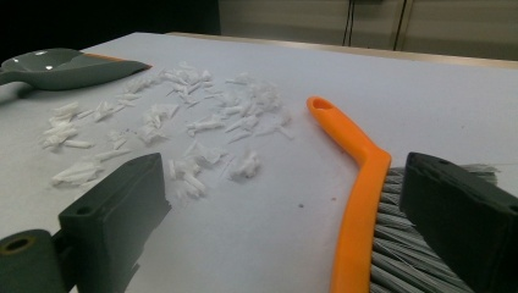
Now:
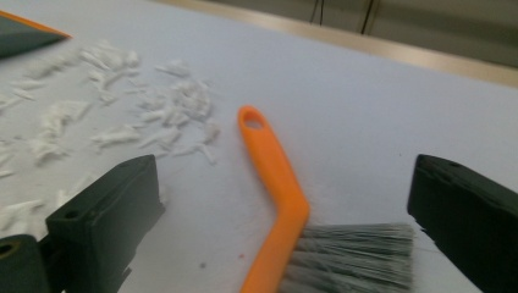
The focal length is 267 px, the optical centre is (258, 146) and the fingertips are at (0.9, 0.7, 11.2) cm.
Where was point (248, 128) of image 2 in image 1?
[319, 109]
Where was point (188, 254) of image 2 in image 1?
[287, 199]
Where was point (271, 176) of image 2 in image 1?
[348, 141]
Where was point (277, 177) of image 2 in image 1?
[354, 142]
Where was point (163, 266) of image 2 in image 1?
[266, 207]
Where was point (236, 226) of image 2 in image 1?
[323, 179]
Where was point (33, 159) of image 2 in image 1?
[142, 142]
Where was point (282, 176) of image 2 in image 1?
[358, 141]
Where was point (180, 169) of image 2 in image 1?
[264, 144]
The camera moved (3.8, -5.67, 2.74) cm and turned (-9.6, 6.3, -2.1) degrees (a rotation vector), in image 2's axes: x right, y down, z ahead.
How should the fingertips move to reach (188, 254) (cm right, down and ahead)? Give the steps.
Same point in image 1: (287, 199)
Lens distortion: small
Corrected for the turn = (287, 199) rotated by (9.6, -6.3, 2.1) degrees = (256, 154)
Parallax in y = 154 − 254 = -100 px
Pixels from centre = 154 − 146 = 8 px
Depth = (focal length × move down − pixels from centre × move ahead) ÷ parallax = (267 × (-5.67) − 8 × 2.74) ÷ (-100) = (-1513.89 − 21.92) ÷ (-100) = -1535.81 ÷ (-100) = 15.4 cm
Right of the camera = (x − centre x) × depth ÷ focal length = (188 − 258) × 15.4 ÷ 267 = -4.0 cm
Down from the camera = (y − centre y) × depth ÷ focal length = (254 − 146) × 15.4 ÷ 267 = 6.2 cm
Offset = (right, down, depth) − fingertips = (-4.0, 6.2, 15.4) − (0.9, 0.7, 11.2) = (-4.9, 5.5, 4.2) cm
Would closing now pinch that exact spot? no
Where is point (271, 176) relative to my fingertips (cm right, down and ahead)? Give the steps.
Same point in image 1: (348, 141)
Lens distortion: small
Corrected for the turn = (348, 141) rotated by (9.6, -6.3, 2.1) degrees = (318, 99)
Parallax in y = 99 − 176 = -77 px
Pixels from centre = 99 − 146 = -47 px
Depth = (focal length × move down − pixels from centre × move ahead) ÷ parallax = (267 × (-5.67) − (-47) × 2.74) ÷ (-77) = (-1513.89 − (-128.78)) ÷ (-77) = -1385.11 ÷ (-77) = 18.0 cm
Right of the camera = (x − centre x) × depth ÷ focal length = (271 − 258) × 18.0 ÷ 267 = 0.9 cm
Down from the camera = (y − centre y) × depth ÷ focal length = (176 − 146) × 18.0 ÷ 267 = 2.0 cm
Offset = (right, down, depth) − fingertips = (0.9, 2.0, 18.0) − (0.9, 0.7, 11.2) = (0.0, 1.3, 6.8) cm
Would closing now pinch that exact spot? no
